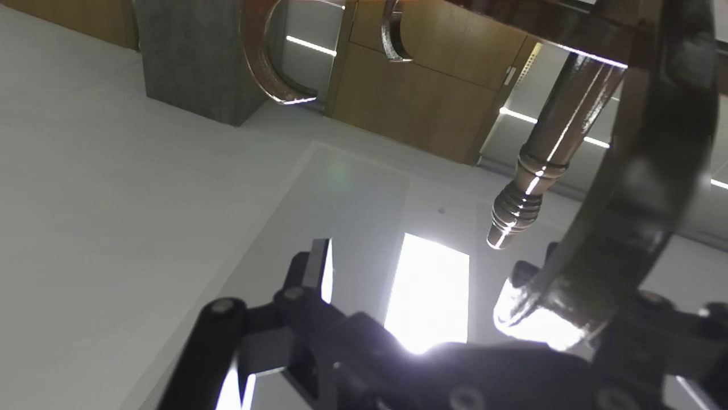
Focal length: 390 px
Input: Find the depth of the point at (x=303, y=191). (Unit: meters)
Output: 1.283 m
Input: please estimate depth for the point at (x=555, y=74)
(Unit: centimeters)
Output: 220.7 cm
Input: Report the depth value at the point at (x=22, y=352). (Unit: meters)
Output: 1.128 m
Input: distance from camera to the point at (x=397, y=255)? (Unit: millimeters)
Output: 1152 mm
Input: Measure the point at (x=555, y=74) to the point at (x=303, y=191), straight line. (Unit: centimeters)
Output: 174.0 cm
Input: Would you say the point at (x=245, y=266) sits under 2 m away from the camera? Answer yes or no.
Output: Yes
